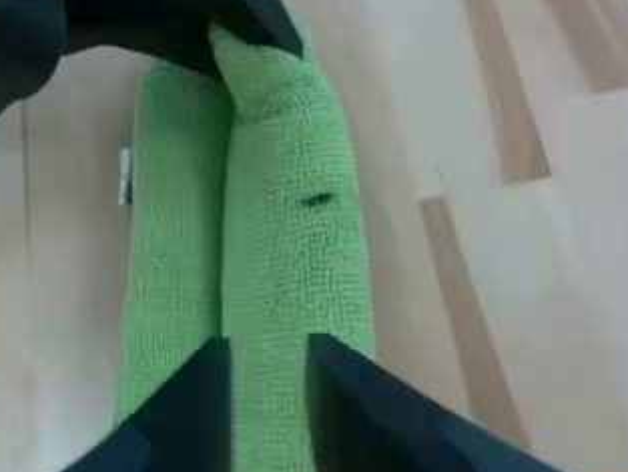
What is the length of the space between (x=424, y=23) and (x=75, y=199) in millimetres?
150

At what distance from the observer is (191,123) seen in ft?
0.686

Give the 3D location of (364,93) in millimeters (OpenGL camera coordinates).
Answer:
(18, 53, -250)

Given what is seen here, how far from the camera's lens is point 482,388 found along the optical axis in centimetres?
21.5

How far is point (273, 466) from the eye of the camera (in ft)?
0.556

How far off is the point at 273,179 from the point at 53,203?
0.095 meters

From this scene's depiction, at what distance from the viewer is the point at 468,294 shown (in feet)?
0.740

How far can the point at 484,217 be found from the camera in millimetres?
235

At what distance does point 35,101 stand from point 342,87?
12.1cm

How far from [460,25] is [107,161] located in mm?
144

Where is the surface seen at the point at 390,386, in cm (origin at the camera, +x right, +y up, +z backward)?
(0.9, -2.0, -8.7)

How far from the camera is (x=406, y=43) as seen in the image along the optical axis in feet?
0.847

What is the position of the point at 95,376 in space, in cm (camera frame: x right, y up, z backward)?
(-7.4, -4.8, -21.1)

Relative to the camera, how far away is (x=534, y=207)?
236 millimetres

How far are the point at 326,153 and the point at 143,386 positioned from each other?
87mm

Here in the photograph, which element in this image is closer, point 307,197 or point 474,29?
point 307,197

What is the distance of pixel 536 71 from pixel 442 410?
0.205 meters

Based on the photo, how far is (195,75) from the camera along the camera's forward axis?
21.4 centimetres

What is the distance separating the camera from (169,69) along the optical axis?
216 mm
